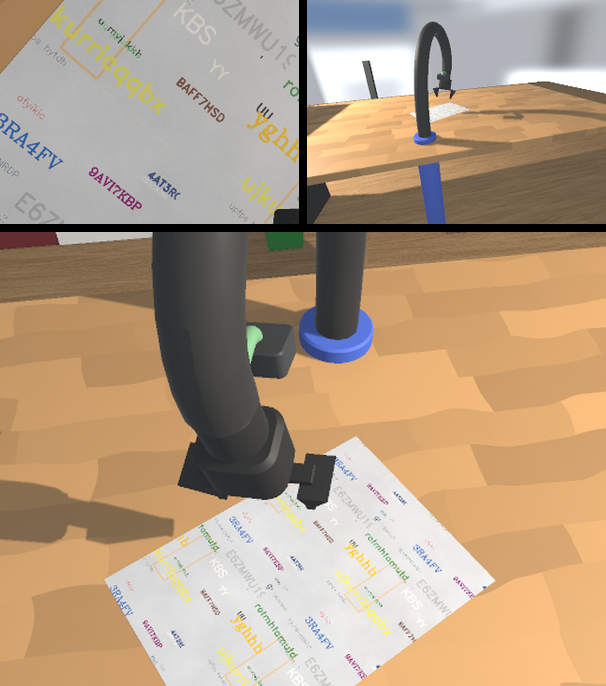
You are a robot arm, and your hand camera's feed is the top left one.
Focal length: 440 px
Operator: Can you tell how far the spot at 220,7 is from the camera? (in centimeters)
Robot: 20.2 cm
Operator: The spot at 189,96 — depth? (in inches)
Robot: 8.0 in
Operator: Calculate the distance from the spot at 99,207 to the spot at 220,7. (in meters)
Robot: 0.106 m
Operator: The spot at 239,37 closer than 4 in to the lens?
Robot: nope
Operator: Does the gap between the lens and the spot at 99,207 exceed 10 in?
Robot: nope
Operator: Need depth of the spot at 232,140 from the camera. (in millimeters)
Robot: 210 mm
